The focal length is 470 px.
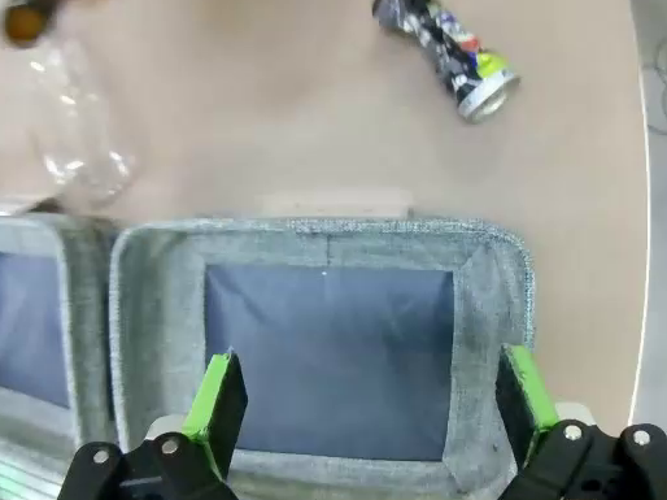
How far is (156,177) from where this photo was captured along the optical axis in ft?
1.353

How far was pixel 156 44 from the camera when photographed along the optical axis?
1.357ft

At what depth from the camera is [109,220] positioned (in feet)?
1.382

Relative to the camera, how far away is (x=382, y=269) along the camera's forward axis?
0.370 m

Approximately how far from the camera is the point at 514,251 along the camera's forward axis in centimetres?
28.9

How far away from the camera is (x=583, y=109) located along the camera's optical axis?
0.350 meters

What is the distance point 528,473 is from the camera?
0.091m

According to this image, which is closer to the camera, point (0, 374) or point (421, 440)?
point (421, 440)

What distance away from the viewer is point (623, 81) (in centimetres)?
34.3

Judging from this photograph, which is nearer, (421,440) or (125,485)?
(125,485)

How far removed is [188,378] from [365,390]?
15.5 centimetres

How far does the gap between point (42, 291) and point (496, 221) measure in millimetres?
450

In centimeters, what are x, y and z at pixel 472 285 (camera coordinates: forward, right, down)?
(35.6, 10.9, 2.8)

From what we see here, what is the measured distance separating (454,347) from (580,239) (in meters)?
0.138

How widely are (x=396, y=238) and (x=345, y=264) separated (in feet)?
0.148

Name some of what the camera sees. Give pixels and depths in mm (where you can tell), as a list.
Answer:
- basket (334, 235)
- dark crushed can (448, 34): 329 mm
- tabletop (269, 87): 394 mm

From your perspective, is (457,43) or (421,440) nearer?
(457,43)

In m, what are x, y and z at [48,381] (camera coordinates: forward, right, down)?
(0.430, -0.309, 0.142)
